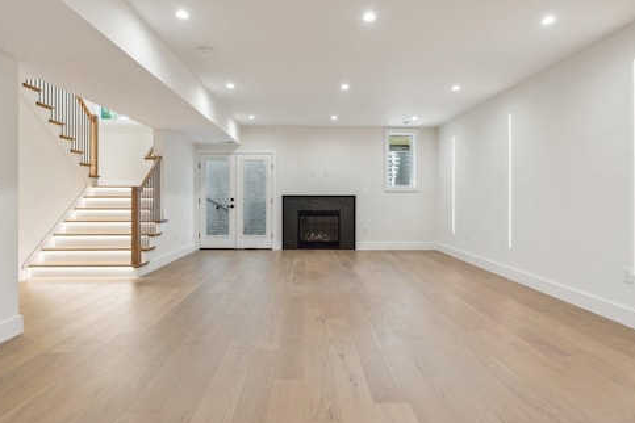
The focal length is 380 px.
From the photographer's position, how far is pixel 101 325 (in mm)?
3390

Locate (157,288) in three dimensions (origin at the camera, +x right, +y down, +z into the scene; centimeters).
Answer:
(-198, 94, 478)

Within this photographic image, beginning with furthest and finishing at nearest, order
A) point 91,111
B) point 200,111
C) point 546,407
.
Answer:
point 91,111, point 200,111, point 546,407

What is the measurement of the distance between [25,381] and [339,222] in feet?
21.5

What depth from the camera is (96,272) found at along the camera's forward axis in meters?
5.42

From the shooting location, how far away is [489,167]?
603 centimetres

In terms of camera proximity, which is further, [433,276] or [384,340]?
[433,276]

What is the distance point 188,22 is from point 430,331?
3416 millimetres

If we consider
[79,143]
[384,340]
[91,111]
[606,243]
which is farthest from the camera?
[91,111]

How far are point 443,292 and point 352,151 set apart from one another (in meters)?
4.59

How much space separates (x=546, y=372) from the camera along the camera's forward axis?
2458 millimetres

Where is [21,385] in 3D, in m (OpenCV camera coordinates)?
(-1.72, 1.01, 2.28)

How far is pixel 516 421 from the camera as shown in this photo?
192cm

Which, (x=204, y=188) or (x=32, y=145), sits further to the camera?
(x=204, y=188)

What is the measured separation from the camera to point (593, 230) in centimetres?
382

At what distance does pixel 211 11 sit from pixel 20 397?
299cm

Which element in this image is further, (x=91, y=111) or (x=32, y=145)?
(x=91, y=111)

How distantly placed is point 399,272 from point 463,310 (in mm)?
2014

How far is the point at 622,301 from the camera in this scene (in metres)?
3.49

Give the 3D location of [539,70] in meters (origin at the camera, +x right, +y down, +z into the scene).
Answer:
(2.70, -1.72, 4.58)

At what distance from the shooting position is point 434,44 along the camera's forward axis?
385cm

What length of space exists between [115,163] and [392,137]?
19.7 feet

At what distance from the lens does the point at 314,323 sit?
11.1ft
